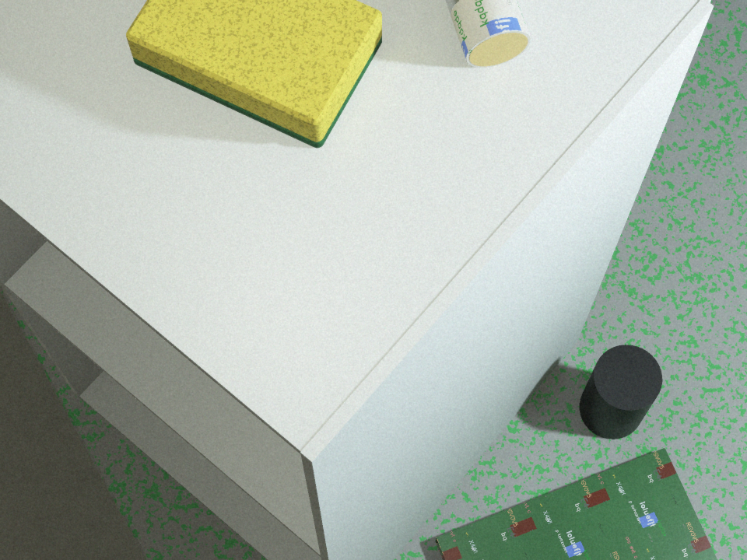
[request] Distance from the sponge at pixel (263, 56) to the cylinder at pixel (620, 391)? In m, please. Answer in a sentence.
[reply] Between the cylinder at pixel (620, 391) and the sponge at pixel (263, 56), the distance is 0.541 m.
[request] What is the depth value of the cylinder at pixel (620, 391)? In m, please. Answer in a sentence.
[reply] The distance between the lens and the cylinder at pixel (620, 391) is 1.161 m.
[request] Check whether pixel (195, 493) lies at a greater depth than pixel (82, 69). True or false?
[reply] True.
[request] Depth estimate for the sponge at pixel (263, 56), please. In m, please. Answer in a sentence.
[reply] The scene depth at the sponge at pixel (263, 56) is 0.716 m.
